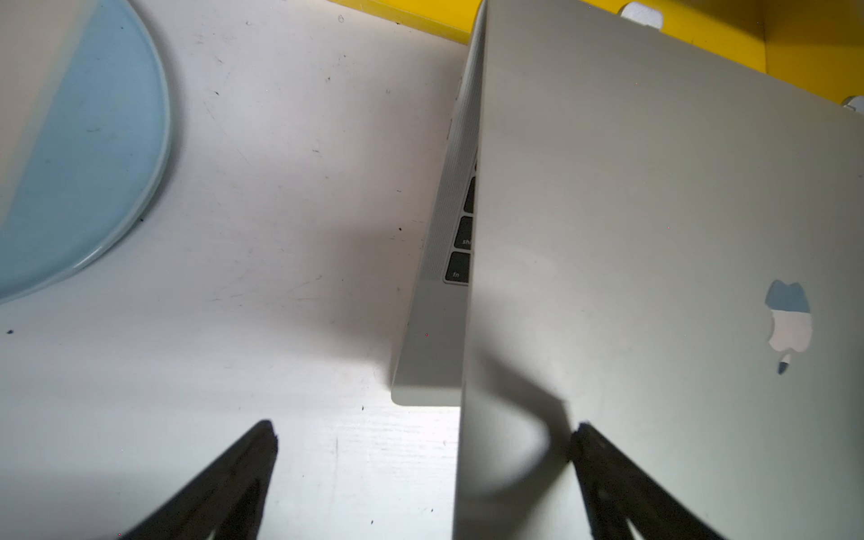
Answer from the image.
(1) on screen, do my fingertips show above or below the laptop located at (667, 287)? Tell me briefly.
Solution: In the photo, the fingertips are below the laptop located at (667, 287).
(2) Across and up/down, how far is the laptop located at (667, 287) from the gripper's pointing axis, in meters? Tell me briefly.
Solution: Shift 0.09 m right and 0.03 m up.
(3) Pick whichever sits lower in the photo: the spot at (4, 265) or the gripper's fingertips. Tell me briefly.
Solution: In the photo, the gripper's fingertips appear lower than the spot at (4, 265).
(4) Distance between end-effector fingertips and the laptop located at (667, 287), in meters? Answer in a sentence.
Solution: The straight-line distance between the gripper tips and the laptop located at (667, 287) is 0.10 m.
